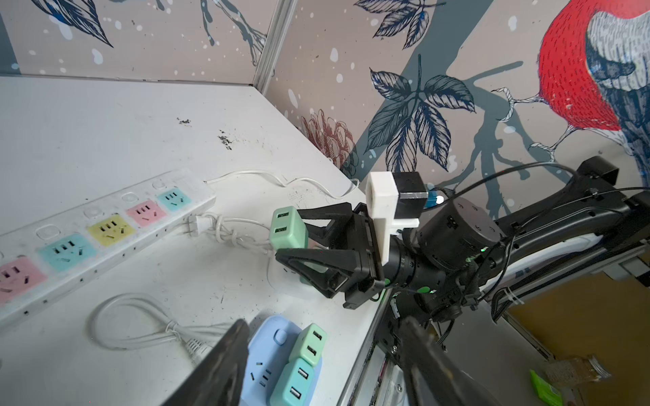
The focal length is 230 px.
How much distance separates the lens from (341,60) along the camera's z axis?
67.0 cm

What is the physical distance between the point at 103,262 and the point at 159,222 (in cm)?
7.1

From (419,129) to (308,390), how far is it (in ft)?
1.95

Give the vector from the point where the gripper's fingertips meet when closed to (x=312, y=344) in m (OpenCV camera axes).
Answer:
(-0.012, 0.114, 0.181)

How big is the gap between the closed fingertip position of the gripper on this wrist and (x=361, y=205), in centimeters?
19.6

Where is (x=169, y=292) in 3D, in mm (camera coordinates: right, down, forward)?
(-201, 116, 298)

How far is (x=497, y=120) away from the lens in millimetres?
527

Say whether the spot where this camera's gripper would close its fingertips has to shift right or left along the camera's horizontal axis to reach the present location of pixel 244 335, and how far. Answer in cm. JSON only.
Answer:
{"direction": "left", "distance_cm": 3.0}

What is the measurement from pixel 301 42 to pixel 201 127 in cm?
42.0

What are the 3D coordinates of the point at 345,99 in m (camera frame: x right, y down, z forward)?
(0.066, -0.283, 0.705)

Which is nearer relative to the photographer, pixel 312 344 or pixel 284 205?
pixel 312 344

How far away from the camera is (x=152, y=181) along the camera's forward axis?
0.35m

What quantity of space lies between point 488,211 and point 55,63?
1.01 m

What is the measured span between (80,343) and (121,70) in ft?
1.81

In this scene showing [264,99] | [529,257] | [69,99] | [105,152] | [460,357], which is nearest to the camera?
[529,257]

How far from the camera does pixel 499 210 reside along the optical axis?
1.949 feet

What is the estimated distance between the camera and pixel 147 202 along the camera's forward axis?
1.073 feet

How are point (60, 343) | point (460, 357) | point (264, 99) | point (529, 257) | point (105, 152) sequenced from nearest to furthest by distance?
1. point (60, 343)
2. point (529, 257)
3. point (105, 152)
4. point (460, 357)
5. point (264, 99)

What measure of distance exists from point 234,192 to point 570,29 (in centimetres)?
70.1

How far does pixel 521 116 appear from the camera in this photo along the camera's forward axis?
0.50 m

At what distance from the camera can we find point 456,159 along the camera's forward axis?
0.60 meters

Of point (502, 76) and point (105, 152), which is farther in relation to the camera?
point (502, 76)

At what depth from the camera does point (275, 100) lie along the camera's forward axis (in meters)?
0.86

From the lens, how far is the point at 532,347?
63.1cm

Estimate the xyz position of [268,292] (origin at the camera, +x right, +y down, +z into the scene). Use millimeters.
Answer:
(-88, 142, 364)

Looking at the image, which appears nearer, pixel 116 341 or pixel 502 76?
pixel 116 341

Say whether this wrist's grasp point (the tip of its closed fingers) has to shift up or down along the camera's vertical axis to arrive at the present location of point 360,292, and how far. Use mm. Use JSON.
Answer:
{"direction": "down", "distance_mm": 39}
